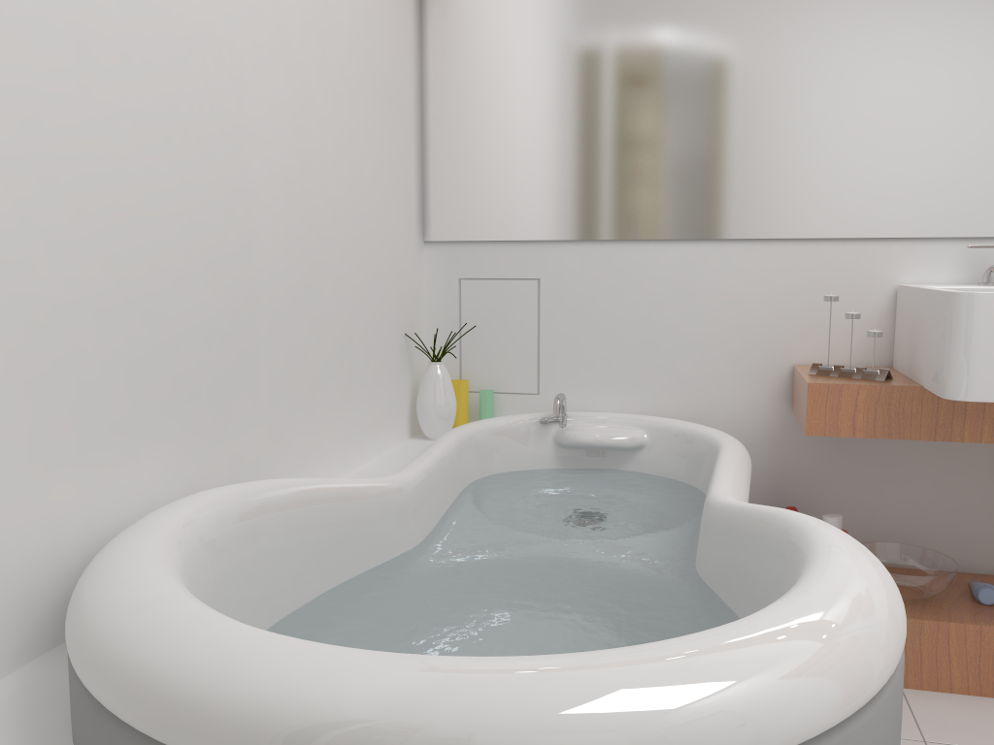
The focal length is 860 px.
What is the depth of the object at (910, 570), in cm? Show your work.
Endpoints: (866, 546), (955, 561)
True size ≈ 22.3 cm
Apparent size = √((955 − 866)² + (561 − 546)²) = 90 px
Depth = focal length × true size ÷ apparent size = 860 × 22.3 ÷ 90 = 213.1 cm
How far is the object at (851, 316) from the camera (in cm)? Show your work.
Endpoints: (834, 295), (834, 377)
True size ≈ 19.7 cm
Apparent size = 377 − 295 = 82 px
Depth = focal length × true size ÷ apparent size = 860 × 19.7 ÷ 82 = 206.6 cm
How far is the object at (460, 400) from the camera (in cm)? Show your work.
Endpoints: (460, 379), (461, 425)
True size ≈ 13.5 cm
Apparent size = √((461 − 460)² + (425 − 379)²) = 46 px
Depth = focal length × true size ÷ apparent size = 860 × 13.5 ÷ 46 = 252.4 cm
